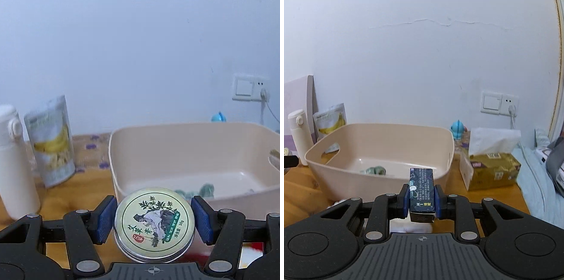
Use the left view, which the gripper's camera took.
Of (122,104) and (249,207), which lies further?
(122,104)

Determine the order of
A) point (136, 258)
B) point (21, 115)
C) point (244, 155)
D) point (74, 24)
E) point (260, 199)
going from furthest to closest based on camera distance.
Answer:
point (21, 115), point (74, 24), point (244, 155), point (260, 199), point (136, 258)

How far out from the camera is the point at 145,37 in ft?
1.87

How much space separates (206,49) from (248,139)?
13.48 inches

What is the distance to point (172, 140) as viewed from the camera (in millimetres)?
398

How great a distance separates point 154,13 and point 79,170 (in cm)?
45.0

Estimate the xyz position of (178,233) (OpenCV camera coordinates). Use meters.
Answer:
(0.021, 0.053, 0.118)

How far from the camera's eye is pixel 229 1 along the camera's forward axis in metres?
0.57

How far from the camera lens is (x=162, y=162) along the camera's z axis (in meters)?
0.41

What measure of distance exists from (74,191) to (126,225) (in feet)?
1.00

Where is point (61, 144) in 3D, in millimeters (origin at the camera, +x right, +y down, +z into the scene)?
(-154, 8, 422)

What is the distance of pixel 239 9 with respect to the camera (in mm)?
582

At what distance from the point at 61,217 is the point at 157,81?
0.45 meters

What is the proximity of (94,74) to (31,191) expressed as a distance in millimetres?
365

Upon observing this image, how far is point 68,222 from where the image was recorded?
0.296ft

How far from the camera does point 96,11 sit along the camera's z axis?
510 millimetres

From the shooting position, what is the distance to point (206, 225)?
0.345 feet

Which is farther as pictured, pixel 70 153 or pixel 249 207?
pixel 70 153

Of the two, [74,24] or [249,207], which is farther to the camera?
[74,24]

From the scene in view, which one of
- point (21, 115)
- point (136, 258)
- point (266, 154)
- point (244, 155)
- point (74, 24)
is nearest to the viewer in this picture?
point (136, 258)

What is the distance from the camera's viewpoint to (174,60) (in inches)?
24.20

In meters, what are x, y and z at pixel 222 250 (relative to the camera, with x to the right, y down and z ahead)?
(0.028, 0.038, 0.067)

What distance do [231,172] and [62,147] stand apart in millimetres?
347
